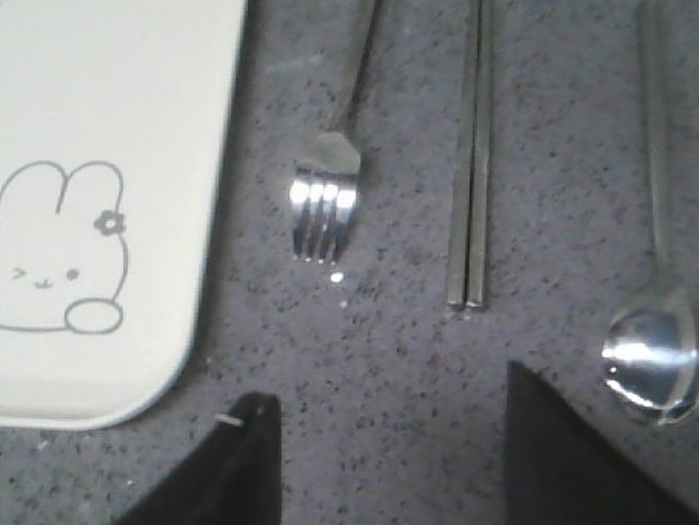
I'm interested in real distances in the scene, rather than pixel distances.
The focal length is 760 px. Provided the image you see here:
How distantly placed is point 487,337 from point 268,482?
6.70 inches

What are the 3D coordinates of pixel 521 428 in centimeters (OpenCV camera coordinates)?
(2.3, 2.2, 10.3)

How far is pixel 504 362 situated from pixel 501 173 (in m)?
0.076

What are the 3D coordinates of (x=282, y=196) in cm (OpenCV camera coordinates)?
(-2.6, -2.6, 29.4)

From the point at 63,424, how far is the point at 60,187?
0.097 meters

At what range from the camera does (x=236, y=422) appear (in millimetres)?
103

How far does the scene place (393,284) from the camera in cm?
27.5

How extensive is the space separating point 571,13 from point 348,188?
0.129m

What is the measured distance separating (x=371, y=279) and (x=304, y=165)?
0.053m

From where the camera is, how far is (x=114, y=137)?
1.007 ft

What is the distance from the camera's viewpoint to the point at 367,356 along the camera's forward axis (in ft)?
0.869

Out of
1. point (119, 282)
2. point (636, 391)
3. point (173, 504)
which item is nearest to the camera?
point (173, 504)

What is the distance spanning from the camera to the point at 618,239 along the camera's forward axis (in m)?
0.276

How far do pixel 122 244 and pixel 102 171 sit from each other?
0.111ft

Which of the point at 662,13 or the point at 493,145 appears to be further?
the point at 662,13

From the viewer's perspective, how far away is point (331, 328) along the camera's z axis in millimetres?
270

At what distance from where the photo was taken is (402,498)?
0.245 metres

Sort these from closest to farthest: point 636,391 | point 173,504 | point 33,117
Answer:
point 173,504
point 636,391
point 33,117

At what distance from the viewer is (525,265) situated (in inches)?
10.82

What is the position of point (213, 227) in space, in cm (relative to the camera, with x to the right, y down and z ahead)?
(-5.2, -1.4, 29.0)

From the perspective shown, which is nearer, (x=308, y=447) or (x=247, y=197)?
(x=308, y=447)

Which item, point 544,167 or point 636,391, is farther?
point 544,167

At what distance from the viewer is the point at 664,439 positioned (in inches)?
9.72
